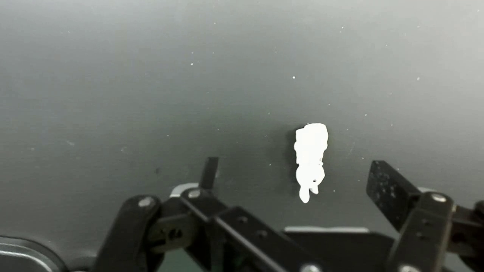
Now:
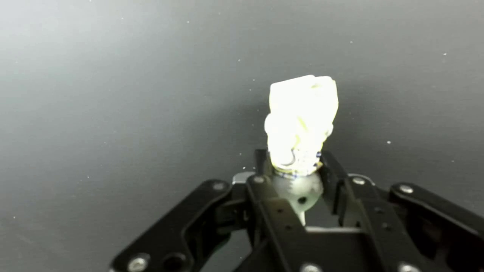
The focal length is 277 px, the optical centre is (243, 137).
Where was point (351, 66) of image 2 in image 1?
[283, 13]
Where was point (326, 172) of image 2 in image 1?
on the gripper
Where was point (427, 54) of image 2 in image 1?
[331, 23]
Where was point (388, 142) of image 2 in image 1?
[293, 77]
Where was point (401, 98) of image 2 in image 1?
[308, 48]
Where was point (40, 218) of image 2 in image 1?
[12, 53]
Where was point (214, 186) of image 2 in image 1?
on the gripper
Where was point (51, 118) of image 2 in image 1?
out of view
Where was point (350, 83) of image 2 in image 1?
[279, 25]
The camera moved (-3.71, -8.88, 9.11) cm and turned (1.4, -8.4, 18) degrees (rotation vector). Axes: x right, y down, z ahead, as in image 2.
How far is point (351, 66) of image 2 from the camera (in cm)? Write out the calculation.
Match in image 1: (283, 13)
Lens distortion: small
With the camera's turn undone = (283, 13) rotated by (-1.4, 8.4, -18) degrees = (284, 6)
Shift in x = 284 − 351 = -67 px
Pixels from centre = 284 − 243 = 41 px
Depth = (focal length × move right − pixels from centre × move ahead) ÷ shift = (277 × (-3.71) − 41 × 9.11) ÷ (-67) = (-1027.67 − 373.51) ÷ (-67) = -1401.18 ÷ (-67) = 20.9 cm
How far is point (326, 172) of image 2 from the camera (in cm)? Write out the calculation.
Match in image 1: it moves with the camera, so can't triangulate
Depth ≈ 15.1 cm
